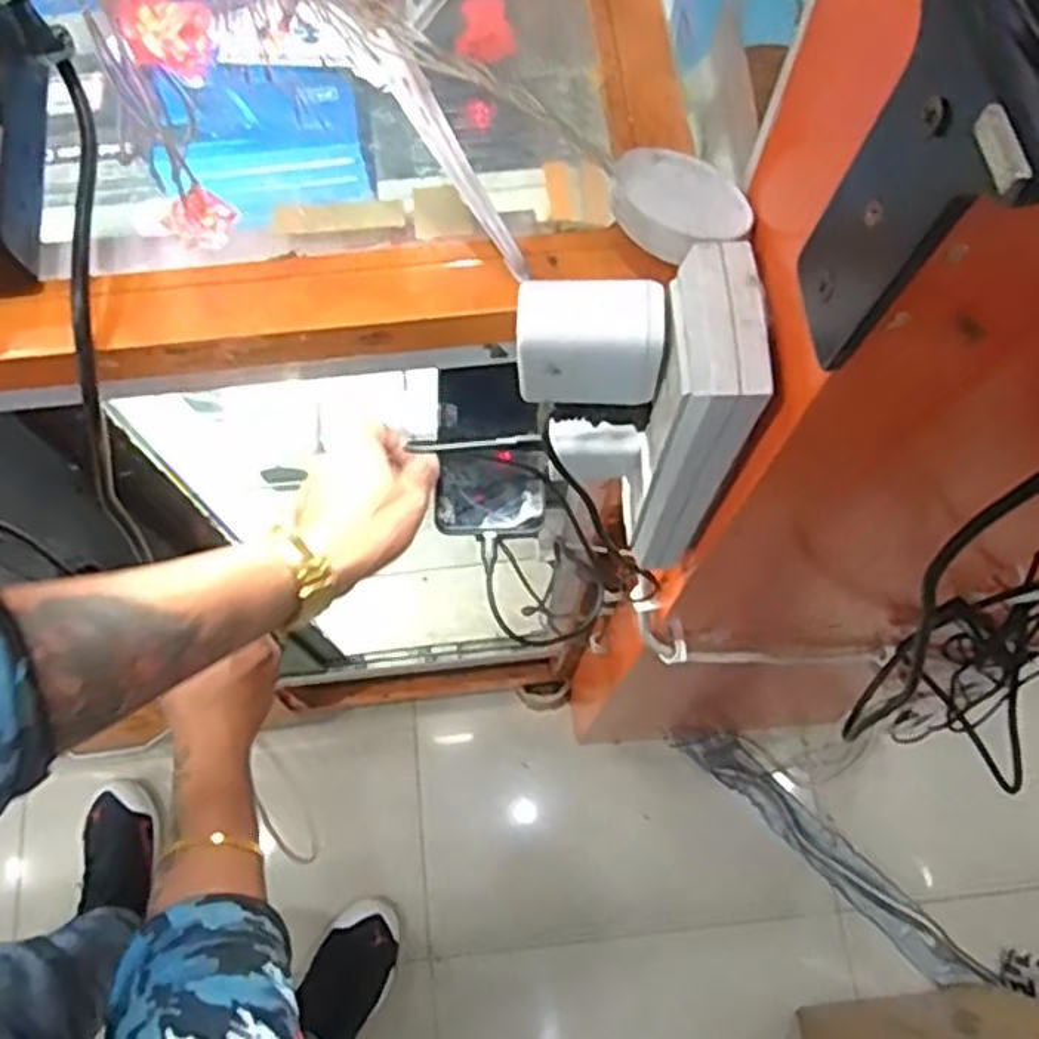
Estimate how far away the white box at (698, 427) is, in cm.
39.5
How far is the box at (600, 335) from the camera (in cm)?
35.0
